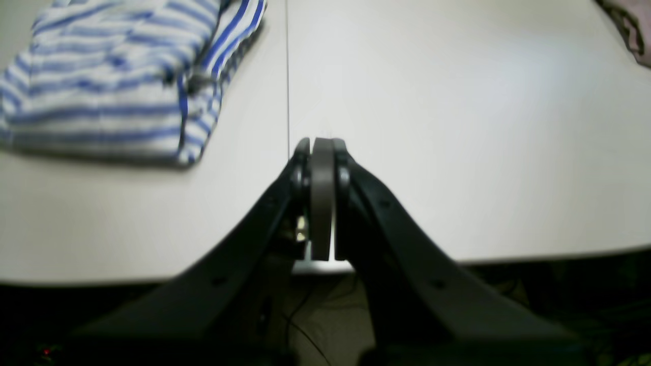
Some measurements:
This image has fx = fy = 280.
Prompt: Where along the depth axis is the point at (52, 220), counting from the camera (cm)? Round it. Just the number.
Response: 19

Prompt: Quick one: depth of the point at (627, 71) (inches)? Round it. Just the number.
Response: 12

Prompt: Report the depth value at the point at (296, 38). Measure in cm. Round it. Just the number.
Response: 30

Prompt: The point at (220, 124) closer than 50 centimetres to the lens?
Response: yes

